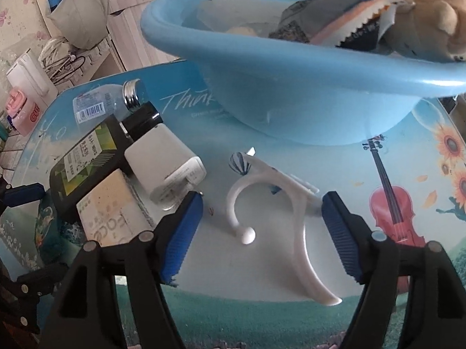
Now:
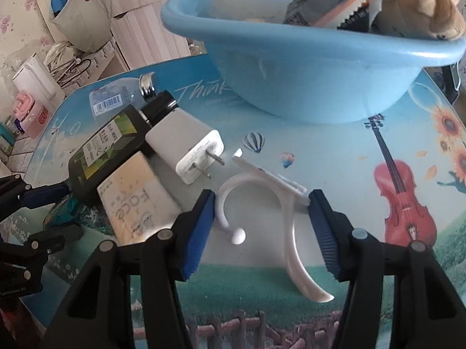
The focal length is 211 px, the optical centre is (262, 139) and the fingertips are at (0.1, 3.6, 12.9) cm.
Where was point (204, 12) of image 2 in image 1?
[191, 16]
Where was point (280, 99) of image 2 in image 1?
[271, 118]
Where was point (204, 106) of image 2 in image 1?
[190, 118]
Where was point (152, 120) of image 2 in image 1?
[133, 135]
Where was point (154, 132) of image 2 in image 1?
[134, 150]
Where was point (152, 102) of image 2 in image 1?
[135, 114]
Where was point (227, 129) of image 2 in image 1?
[212, 146]
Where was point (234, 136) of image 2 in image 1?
[219, 155]
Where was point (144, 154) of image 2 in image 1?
[124, 173]
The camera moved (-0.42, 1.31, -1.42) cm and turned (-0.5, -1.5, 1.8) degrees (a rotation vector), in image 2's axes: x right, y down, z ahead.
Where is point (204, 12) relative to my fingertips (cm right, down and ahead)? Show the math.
Same point in image 1: (191, 16)
Lens distortion: too large to triangulate
Estimated depth ~ 15.3 cm
Right of the camera ~ -5.0 cm
Down from the camera ~ -10.9 cm
Offset = (right, down, depth) - fingertips = (-5.0, -10.9, 15.3) - (0.1, 3.6, 12.9) = (-5.1, -14.5, 2.4) cm
Between the fingers? no
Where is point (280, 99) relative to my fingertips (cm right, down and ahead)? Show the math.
Same point in image 1: (271, 118)
Lens distortion: small
Corrected for the turn = (271, 118) rotated by (0.5, 1.5, -1.8) degrees = (276, 116)
Disparity in y = 116 - 99 = 17 px
Pixels from centre = 116 - 139 = -23 px
Depth = (focal length * move down - pixels from centre * move ahead) / disparity = (211 * 1.31 - (-23) * (-1.42)) / 17 = (276.41 - 32.66) / 17 = 243.75 / 17 = 14.3 cm
Right of the camera = (x - centre x) * depth / focal length = (280 - 262) * 14.3 / 211 = 1.2 cm
Down from the camera = (y - centre y) * depth / focal length = (99 - 139) * 14.3 / 211 = -2.7 cm
Offset = (right, down, depth) - fingertips = (1.2, -2.7, 14.3) - (0.1, 3.6, 12.9) = (1.1, -6.3, 1.4) cm
Between the fingers? no
